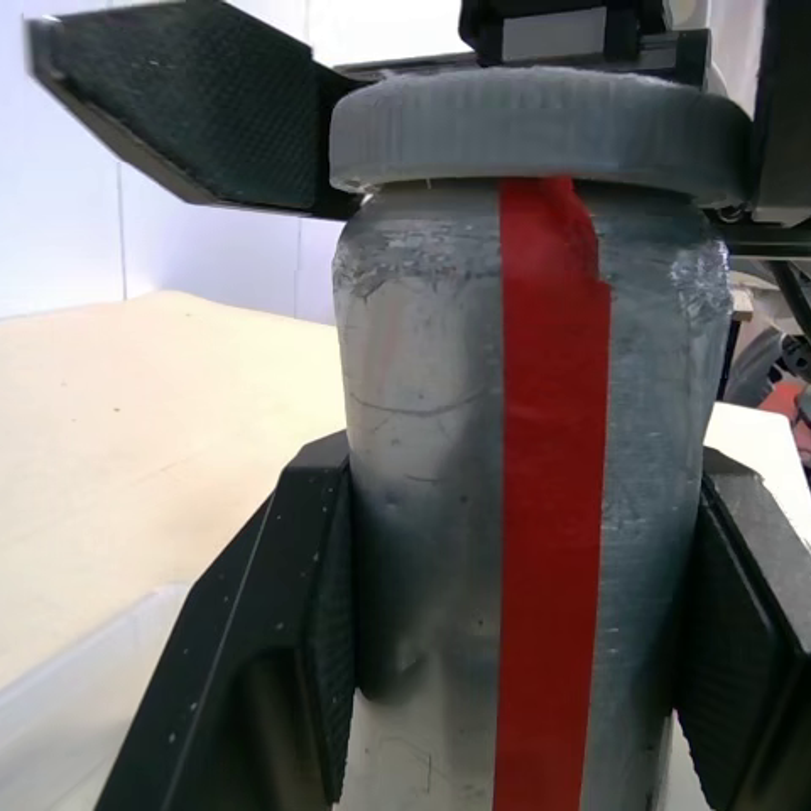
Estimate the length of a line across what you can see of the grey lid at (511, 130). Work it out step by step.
Real size ~ 4.2 cm
Edges: (332, 122), (749, 142)
Apparent size = sqrt((749 - 332)**2 + (142 - 122)**2) = 417 px
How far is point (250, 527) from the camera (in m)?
0.071
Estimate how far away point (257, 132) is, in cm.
7.6
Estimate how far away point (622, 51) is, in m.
0.110
